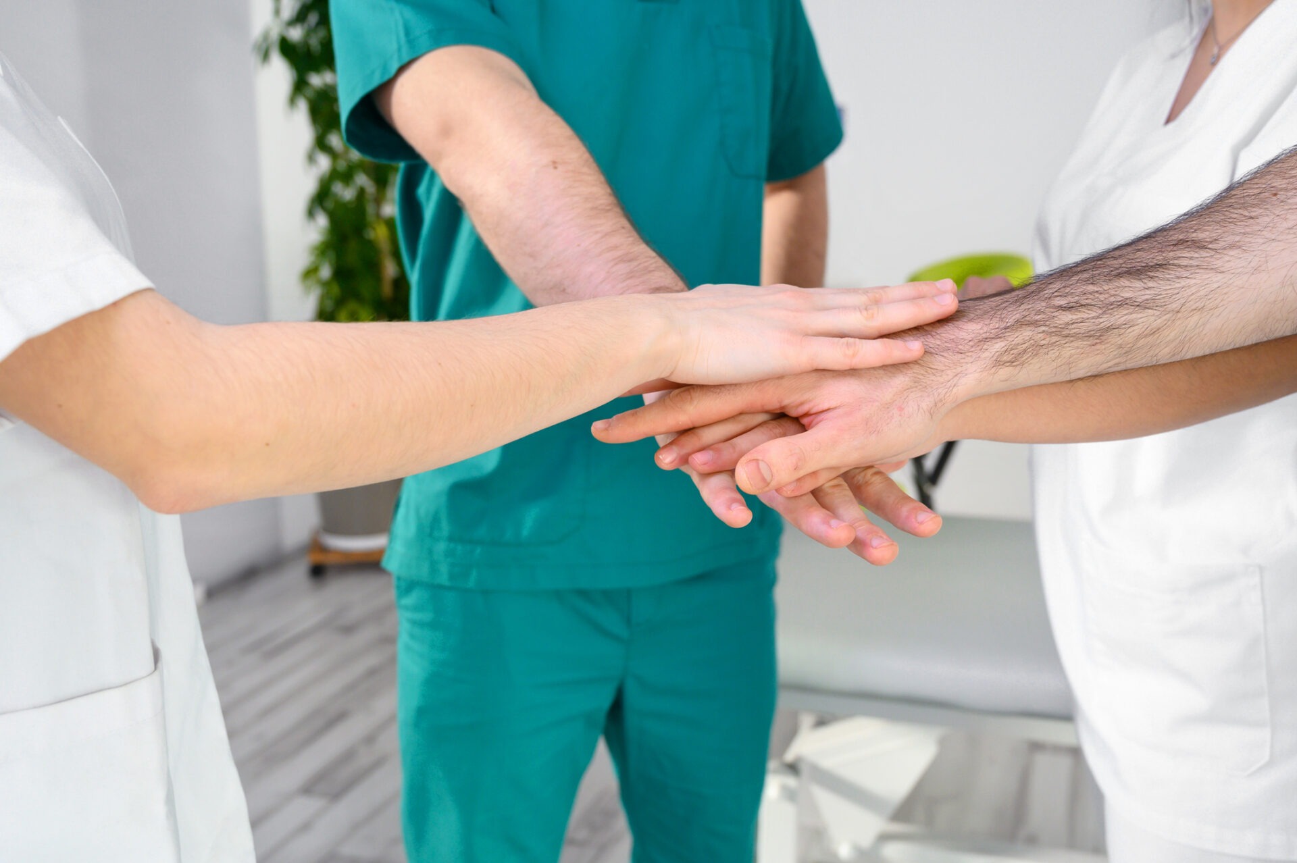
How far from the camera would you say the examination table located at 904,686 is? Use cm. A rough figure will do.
214
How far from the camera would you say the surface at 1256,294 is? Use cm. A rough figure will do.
149
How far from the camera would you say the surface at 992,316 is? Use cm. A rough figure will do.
159
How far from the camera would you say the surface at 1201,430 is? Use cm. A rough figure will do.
165
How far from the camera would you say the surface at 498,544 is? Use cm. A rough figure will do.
172
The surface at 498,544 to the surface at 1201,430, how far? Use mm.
790
